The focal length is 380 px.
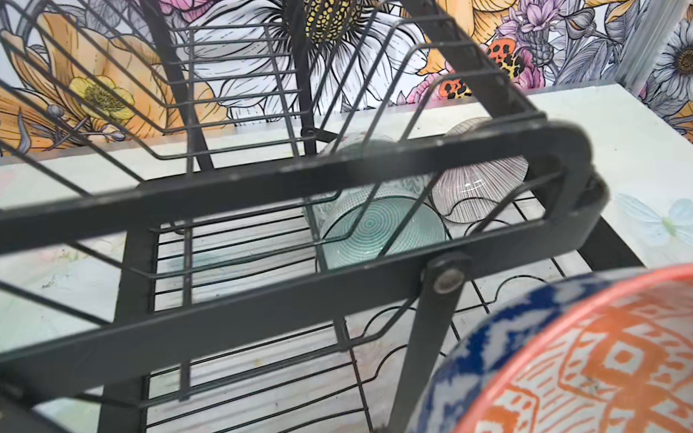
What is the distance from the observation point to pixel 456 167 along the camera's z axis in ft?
0.231

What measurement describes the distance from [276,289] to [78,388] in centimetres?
4.4

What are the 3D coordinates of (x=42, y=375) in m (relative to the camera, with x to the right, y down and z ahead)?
(-0.057, 0.029, 0.082)

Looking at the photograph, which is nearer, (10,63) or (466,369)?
(466,369)

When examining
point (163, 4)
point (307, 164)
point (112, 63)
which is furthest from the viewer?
point (112, 63)

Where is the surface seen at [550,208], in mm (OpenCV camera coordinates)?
(52, -2, 90)

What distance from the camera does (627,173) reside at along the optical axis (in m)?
0.473

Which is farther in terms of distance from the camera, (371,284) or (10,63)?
(10,63)

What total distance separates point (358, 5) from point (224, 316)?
50.1 centimetres

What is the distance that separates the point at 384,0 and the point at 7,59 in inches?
16.48

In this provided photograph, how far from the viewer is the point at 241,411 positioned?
30.6 centimetres

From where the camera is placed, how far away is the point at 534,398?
0.356 feet

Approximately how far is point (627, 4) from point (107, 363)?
79.5cm

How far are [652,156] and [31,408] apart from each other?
0.663 metres

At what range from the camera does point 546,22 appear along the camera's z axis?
22.47 inches

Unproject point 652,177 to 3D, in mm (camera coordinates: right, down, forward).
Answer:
(419, -51, 465)

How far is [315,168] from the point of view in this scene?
2.57 inches

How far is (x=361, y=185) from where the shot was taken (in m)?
0.069

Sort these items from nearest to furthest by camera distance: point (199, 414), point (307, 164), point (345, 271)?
point (307, 164)
point (345, 271)
point (199, 414)

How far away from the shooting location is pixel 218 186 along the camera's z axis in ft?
0.211

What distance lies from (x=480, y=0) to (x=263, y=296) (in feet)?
1.893

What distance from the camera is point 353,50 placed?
0.544 meters

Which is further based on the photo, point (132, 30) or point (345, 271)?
point (132, 30)
